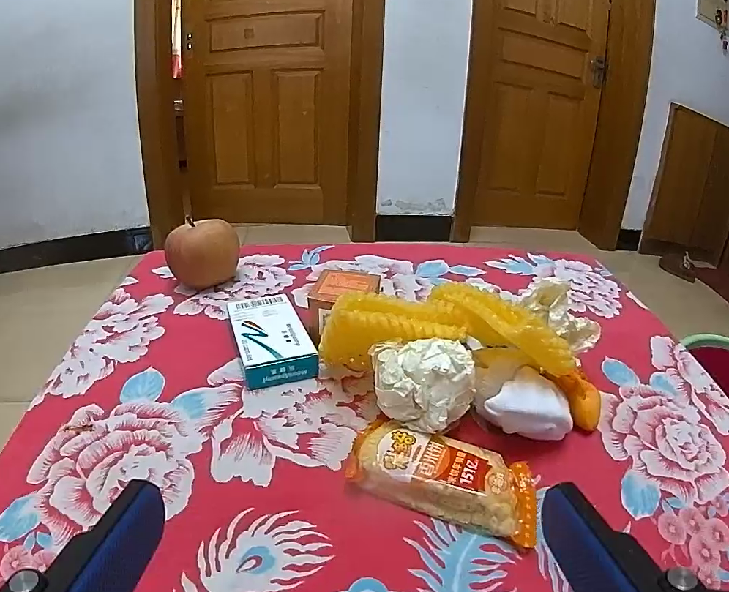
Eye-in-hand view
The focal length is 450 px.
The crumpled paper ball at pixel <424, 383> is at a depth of 21.8 cm.
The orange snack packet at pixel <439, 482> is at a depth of 19.6 cm.
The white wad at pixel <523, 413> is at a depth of 22.2 cm.
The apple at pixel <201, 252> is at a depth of 37.6 cm.
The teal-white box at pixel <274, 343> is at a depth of 29.6 cm.
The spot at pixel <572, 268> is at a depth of 49.3 cm.
